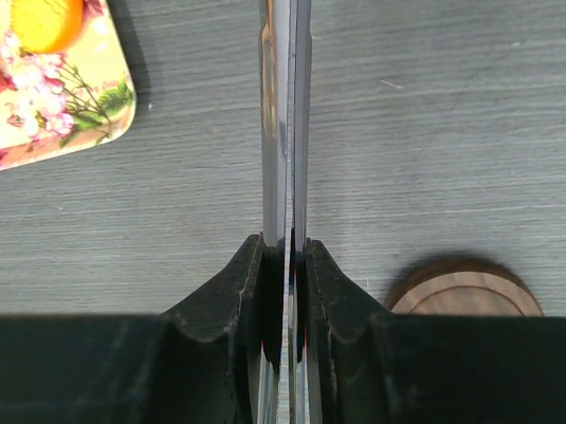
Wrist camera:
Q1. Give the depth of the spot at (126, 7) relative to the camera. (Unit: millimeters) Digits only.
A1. 211

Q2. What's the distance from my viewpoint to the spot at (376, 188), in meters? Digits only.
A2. 0.226

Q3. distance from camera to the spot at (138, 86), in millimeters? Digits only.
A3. 225

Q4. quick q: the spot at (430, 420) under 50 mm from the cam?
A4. yes

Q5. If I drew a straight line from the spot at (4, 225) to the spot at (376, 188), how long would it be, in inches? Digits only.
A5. 9.3

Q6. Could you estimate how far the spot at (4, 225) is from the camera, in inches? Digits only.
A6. 10.6

